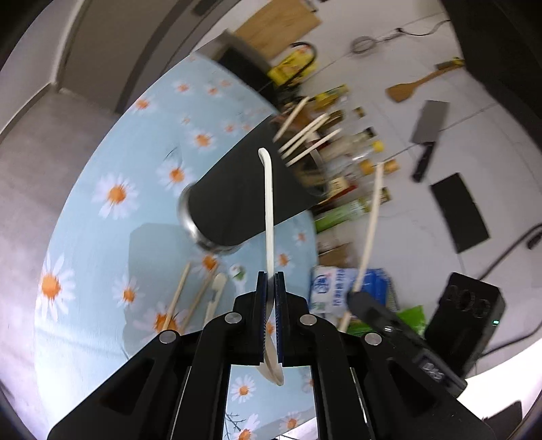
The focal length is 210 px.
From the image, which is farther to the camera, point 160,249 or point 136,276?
point 160,249

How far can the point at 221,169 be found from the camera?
0.704ft

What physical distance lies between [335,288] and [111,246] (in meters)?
0.388

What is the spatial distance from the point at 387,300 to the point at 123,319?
0.431 meters

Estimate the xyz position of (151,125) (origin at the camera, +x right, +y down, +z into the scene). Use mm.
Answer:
(-192, -161, 264)

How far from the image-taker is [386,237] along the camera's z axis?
0.436 metres

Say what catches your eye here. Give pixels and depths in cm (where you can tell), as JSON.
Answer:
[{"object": "white spoon", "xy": [269, 210]}, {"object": "cleaver", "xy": [427, 132], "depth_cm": 40.2}, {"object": "black utensil holder", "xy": [234, 200], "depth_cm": 21.0}]

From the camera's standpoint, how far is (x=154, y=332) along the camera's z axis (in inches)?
6.84

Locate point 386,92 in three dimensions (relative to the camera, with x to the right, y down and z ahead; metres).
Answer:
(0.406, -0.478, 0.549)

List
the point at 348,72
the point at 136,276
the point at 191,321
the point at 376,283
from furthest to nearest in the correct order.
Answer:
the point at 348,72 > the point at 376,283 > the point at 191,321 > the point at 136,276

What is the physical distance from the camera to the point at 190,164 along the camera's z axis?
11.86 inches

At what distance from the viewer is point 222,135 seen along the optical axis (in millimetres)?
391

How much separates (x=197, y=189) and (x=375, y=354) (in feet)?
0.817

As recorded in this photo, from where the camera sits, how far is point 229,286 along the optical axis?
0.273 meters

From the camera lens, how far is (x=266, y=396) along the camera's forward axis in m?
0.229

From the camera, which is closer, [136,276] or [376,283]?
[136,276]

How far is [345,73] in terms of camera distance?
0.748m

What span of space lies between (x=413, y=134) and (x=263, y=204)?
20.52 inches
